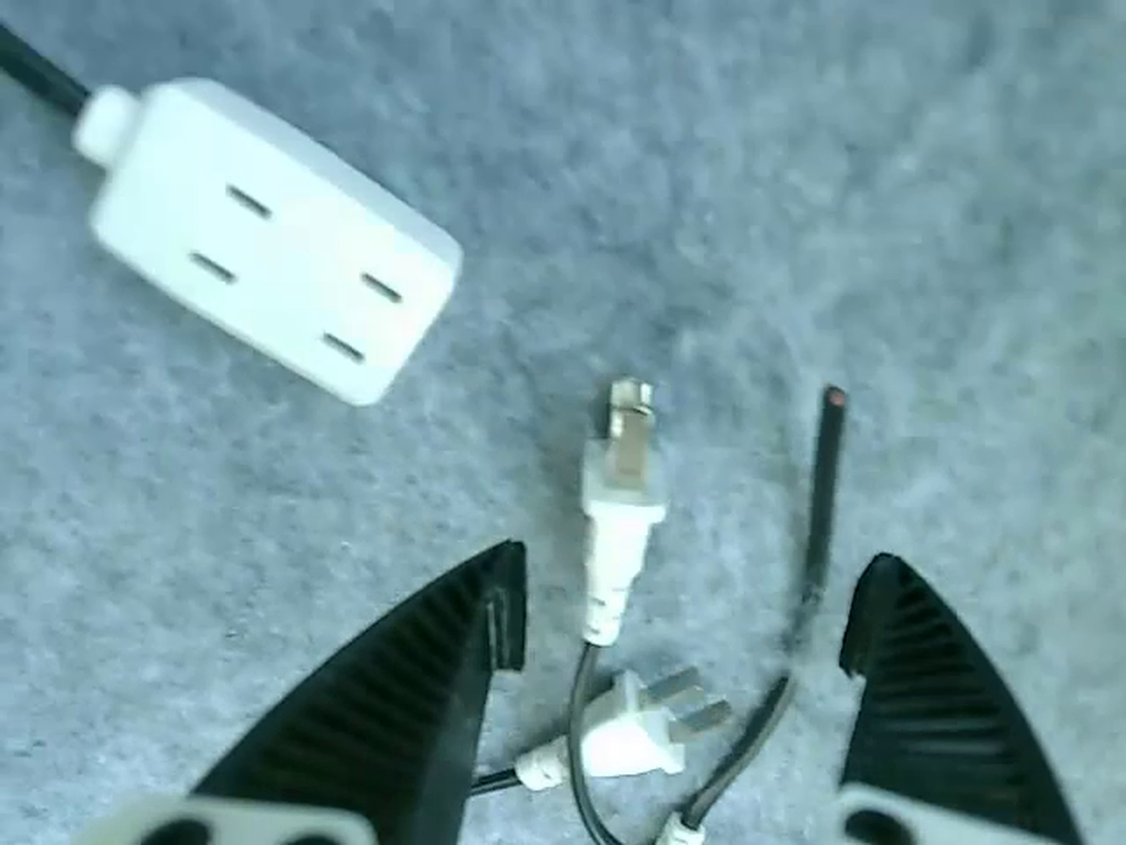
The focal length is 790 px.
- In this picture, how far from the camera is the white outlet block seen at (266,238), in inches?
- Roughly 4.7 in.
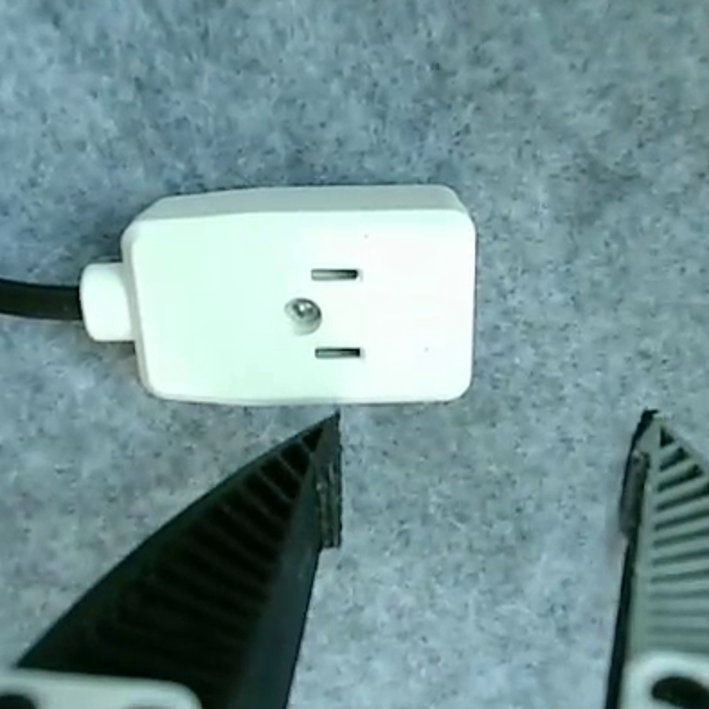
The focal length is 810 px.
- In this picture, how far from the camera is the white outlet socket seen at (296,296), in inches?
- Roughly 4.6 in.
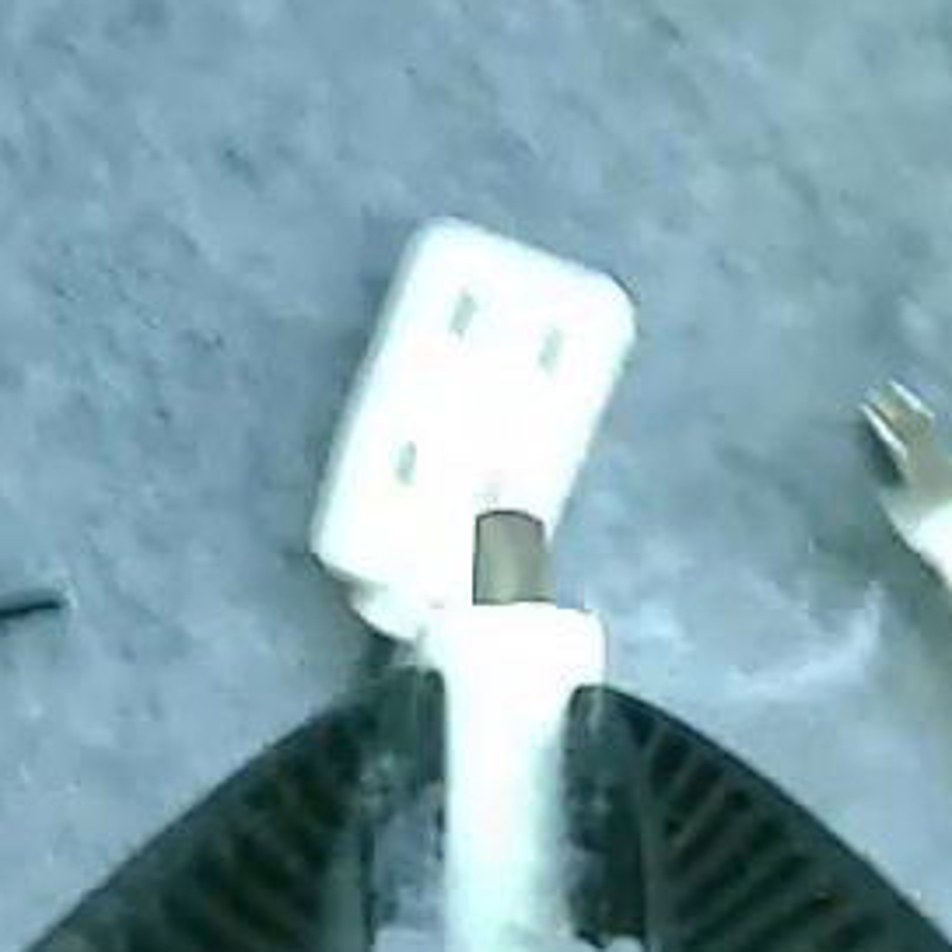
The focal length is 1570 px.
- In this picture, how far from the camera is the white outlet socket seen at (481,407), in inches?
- Roughly 8.3 in.
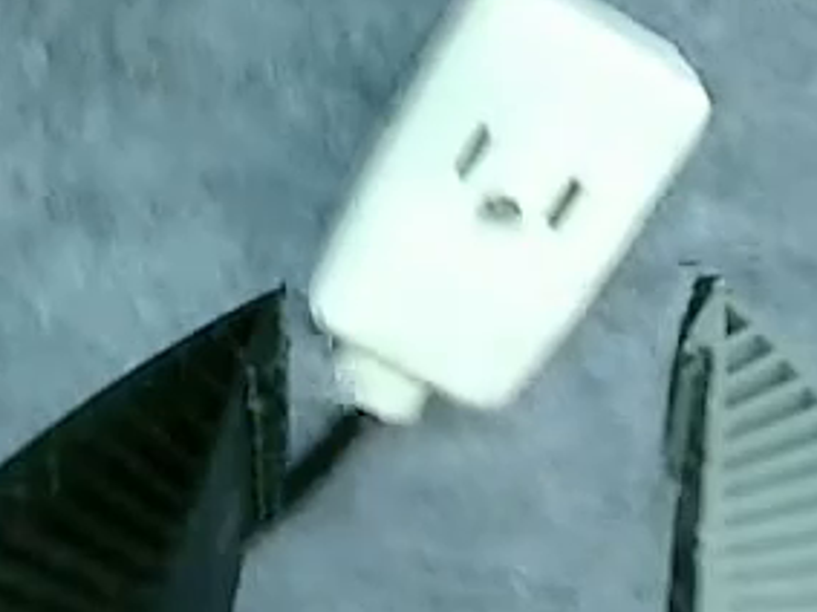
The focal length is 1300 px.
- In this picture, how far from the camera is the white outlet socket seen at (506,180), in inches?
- Roughly 5.9 in.
